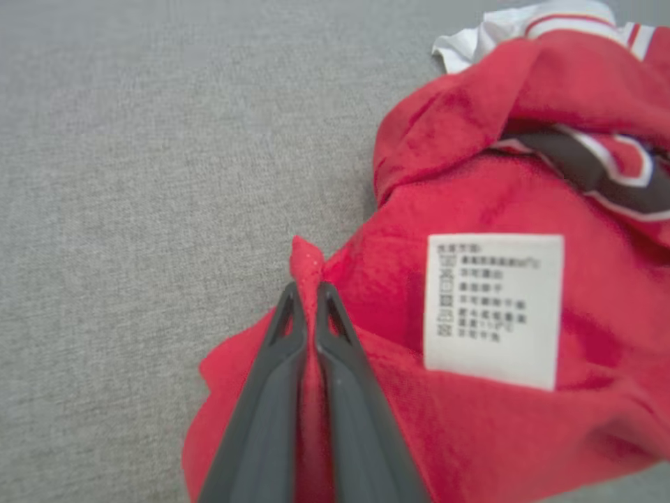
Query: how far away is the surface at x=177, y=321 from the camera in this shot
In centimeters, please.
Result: 11.2 cm.
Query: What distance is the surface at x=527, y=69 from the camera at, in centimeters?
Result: 9.5 cm.
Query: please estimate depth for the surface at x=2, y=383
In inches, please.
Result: 3.8 in.
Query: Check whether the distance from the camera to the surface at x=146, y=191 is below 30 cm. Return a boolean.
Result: True
